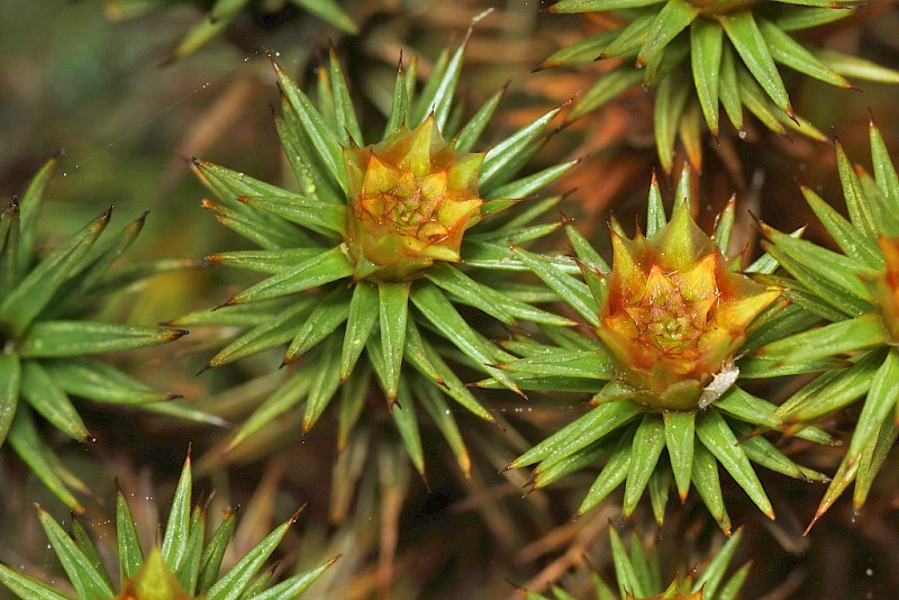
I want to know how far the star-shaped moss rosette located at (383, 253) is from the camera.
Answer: 0.058 meters
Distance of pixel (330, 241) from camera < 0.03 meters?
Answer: no
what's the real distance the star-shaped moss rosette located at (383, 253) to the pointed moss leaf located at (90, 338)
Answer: 0.013 meters
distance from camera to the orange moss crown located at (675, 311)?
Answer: 0.056 meters
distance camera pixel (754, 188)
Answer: 0.066 meters
